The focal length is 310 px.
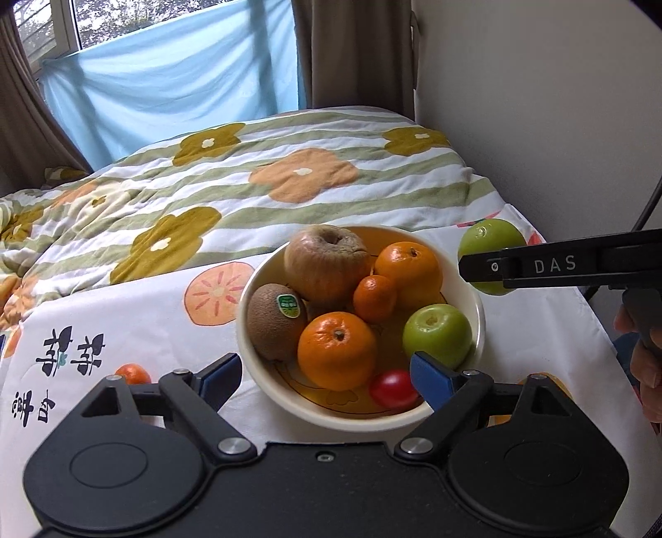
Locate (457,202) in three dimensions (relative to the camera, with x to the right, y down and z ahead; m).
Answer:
(0.309, -0.199, 0.655)

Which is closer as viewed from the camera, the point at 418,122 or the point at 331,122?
the point at 331,122

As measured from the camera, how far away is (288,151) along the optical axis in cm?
87.5

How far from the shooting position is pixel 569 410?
6.6cm

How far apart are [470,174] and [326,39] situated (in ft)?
2.847

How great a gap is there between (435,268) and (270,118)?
105.9 cm

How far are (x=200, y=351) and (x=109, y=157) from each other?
62.29 inches

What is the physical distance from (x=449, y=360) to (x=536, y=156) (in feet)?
2.638

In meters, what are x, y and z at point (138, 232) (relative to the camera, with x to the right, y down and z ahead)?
(-0.499, -0.147, 0.706)

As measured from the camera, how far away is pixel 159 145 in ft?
3.330

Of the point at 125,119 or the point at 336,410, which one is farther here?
the point at 125,119

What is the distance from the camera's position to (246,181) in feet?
2.560

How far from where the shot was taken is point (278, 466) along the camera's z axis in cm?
5.7

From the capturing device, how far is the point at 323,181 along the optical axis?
75.2 centimetres

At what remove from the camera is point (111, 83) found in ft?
3.128

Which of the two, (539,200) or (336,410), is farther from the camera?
(539,200)

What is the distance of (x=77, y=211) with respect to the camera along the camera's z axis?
0.784 metres

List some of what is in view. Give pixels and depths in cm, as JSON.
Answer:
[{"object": "bowl", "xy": [265, 373], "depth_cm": 21.1}, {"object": "small orange", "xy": [133, 373], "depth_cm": 21.6}, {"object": "flowered quilt", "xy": [232, 174], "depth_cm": 81.6}, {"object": "bed", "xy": [331, 137], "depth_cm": 91.7}, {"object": "white printed cloth", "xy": [124, 331], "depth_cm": 27.5}]
